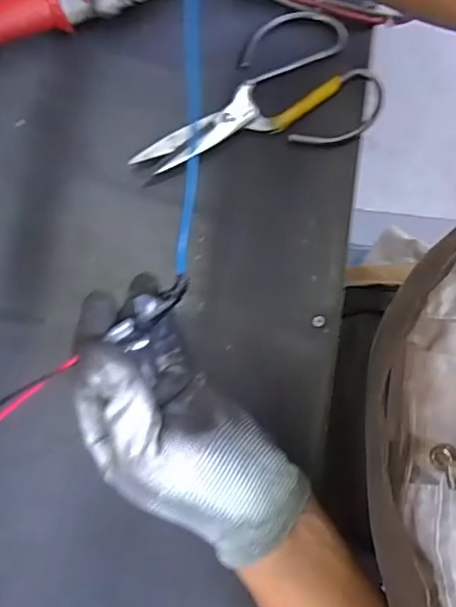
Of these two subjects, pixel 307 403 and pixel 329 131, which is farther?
pixel 329 131

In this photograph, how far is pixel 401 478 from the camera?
0.801 feet

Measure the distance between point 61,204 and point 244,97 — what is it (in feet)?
0.54

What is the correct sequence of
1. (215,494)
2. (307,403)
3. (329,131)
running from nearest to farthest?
(215,494)
(307,403)
(329,131)

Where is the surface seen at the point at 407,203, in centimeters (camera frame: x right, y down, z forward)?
(40.3, -22.2, 118.5)

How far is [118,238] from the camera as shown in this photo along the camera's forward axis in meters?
0.40

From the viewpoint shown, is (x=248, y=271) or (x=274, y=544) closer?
(x=274, y=544)

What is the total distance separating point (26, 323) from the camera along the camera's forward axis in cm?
39.0

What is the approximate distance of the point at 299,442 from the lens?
0.37m

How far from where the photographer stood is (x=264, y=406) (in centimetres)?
37.7

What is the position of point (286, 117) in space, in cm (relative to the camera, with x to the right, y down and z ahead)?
(4.6, -14.5, 41.6)

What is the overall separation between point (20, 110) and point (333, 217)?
0.858 ft

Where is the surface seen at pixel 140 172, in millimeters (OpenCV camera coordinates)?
(-67, -100, 411)

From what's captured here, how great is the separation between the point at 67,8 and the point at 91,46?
35 mm

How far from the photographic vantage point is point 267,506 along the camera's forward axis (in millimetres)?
271

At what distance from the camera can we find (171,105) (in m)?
0.43

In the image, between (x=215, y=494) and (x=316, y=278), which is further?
(x=316, y=278)

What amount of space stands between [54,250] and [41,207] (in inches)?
1.48

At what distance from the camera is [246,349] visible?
0.39m

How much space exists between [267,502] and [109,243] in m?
0.22

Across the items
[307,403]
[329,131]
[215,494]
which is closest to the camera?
[215,494]

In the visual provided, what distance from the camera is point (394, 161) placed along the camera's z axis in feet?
3.95
